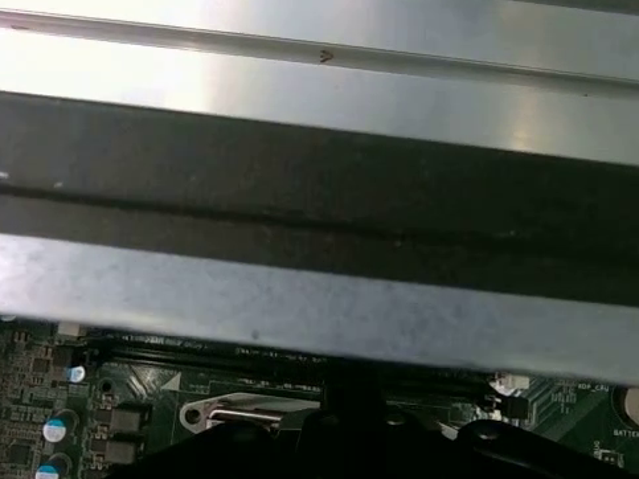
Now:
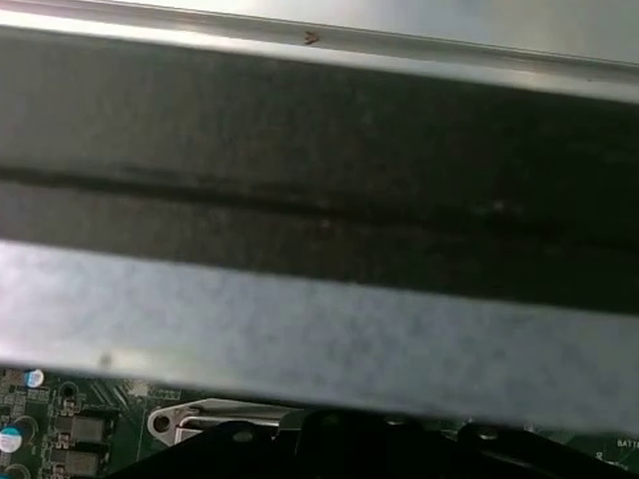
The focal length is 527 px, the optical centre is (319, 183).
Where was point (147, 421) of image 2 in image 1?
[179, 413]
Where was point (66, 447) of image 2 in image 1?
[105, 438]
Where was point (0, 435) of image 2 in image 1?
[46, 427]
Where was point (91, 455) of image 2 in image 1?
[129, 445]
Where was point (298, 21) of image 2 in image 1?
[313, 41]
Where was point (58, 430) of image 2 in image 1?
[98, 422]
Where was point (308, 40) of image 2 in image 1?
[323, 58]
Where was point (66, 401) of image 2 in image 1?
[105, 395]
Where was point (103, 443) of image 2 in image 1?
[139, 434]
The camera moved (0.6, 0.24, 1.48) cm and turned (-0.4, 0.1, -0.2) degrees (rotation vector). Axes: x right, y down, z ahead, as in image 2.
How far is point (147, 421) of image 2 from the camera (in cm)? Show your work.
Match in image 1: (179, 413)
Lens distortion: small
Corrected for the turn = (179, 413) rotated by (0.4, -0.1, 0.2) degrees = (178, 408)
Shift in x = 178 − 147 = 31 px
Pixels from centre = 178 − 319 = -141 px
Depth = (focal length × move right − pixels from centre × move ahead) ÷ shift = (527 × 0.6 − (-141) × 1.48) ÷ 31 = (316.2 − (-208.68)) ÷ 31 = 524.88 ÷ 31 = 16.9 cm
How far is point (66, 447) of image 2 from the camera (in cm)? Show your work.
Match in image 1: (105, 438)
Lens distortion: small
Corrected for the turn = (105, 438) rotated by (0.4, -0.1, 0.2) degrees = (104, 433)
Shift in x = 104 − 66 = 38 px
Pixels from centre = 104 − 319 = -215 px
Depth = (focal length × move right − pixels from centre × move ahead) ÷ shift = (527 × 0.6 − (-215) × 1.48) ÷ 38 = (316.2 − (-318.2)) ÷ 38 = 634.4 ÷ 38 = 16.7 cm
